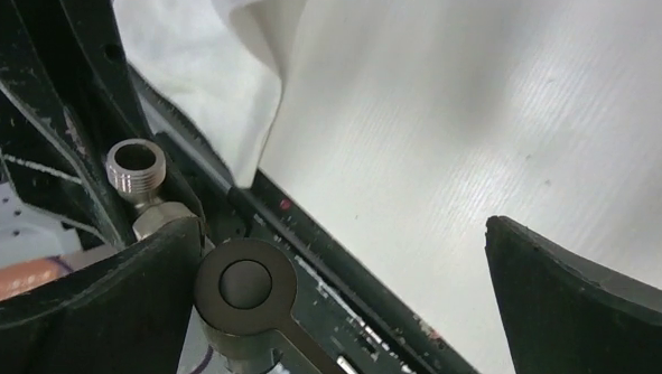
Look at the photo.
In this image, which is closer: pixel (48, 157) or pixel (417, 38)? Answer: Pixel (48, 157).
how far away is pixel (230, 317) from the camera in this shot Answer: Its depth is about 0.128 m.
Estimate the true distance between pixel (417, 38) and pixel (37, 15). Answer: The distance is about 0.259 m.
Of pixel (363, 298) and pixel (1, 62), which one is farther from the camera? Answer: Pixel (363, 298) is farther.
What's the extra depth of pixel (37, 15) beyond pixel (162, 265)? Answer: Approximately 0.073 m.
